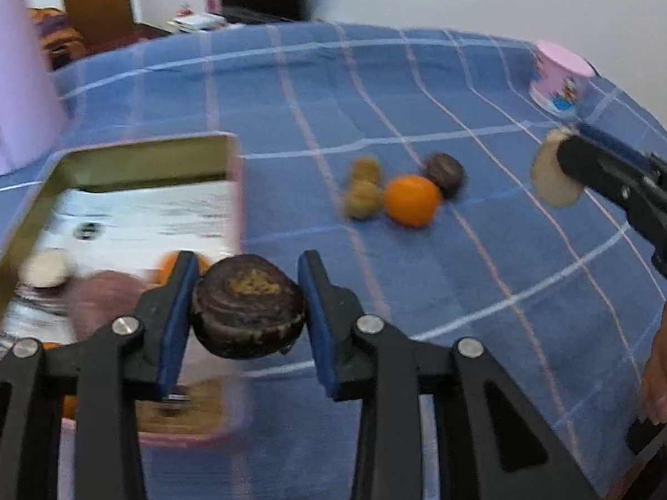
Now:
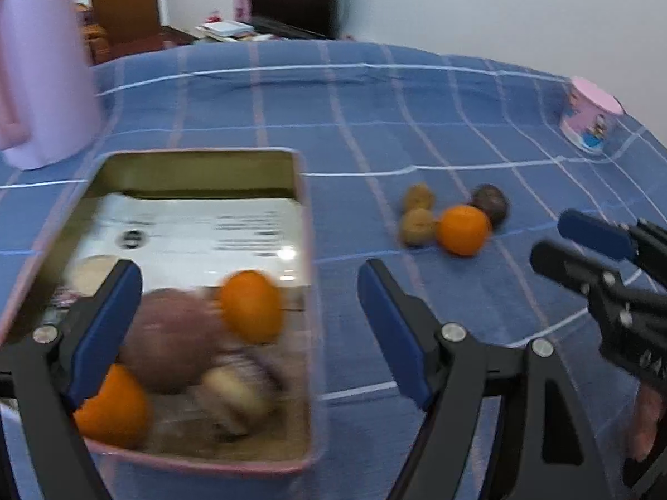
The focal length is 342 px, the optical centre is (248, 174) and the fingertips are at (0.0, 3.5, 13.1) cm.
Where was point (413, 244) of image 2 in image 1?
[358, 218]
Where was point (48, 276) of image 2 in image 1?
[9, 272]
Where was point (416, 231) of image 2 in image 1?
[361, 204]
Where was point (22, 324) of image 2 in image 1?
out of view
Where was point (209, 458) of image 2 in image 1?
[151, 430]
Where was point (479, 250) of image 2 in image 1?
[430, 220]
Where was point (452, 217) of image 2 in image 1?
[397, 188]
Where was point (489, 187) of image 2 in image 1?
[443, 156]
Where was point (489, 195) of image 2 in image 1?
[443, 164]
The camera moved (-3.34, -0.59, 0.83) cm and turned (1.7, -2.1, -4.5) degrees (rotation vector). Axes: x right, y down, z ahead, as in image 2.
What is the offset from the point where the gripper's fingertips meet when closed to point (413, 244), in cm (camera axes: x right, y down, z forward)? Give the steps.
Match in image 1: (358, 218)
Lens distortion: too large to triangulate
Depth ≈ 21.4 cm
Right of the camera ≈ 11.5 cm
Down from the camera ≈ 4.9 cm
Offset = (right, down, depth) − fingertips = (11.5, 4.9, 21.4) − (0.0, 3.5, 13.1) = (11.5, 1.4, 8.3) cm
Between the fingers? no
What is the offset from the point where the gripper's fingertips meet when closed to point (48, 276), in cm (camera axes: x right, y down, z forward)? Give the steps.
Match in image 1: (9, 272)
Lens distortion: too large to triangulate
Depth ≈ 16.8 cm
Right of the camera ≈ -11.6 cm
Down from the camera ≈ 6.0 cm
Offset = (right, down, depth) − fingertips = (-11.6, 6.0, 16.8) − (0.0, 3.5, 13.1) = (-11.6, 2.5, 3.7) cm
Between the fingers? no
